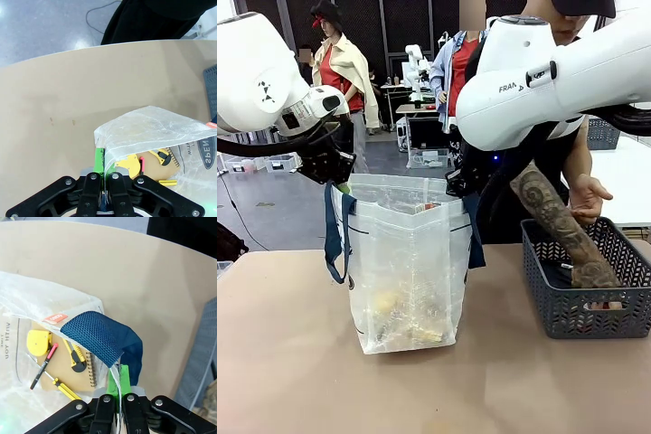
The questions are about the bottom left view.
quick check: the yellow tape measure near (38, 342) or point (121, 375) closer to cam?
Point (121, 375)
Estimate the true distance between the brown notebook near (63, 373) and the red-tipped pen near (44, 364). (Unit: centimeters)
4.8 cm
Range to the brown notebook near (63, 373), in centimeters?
36.0 cm
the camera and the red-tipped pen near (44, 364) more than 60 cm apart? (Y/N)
N
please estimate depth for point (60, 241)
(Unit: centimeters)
38.3 cm
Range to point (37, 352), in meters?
0.352 m
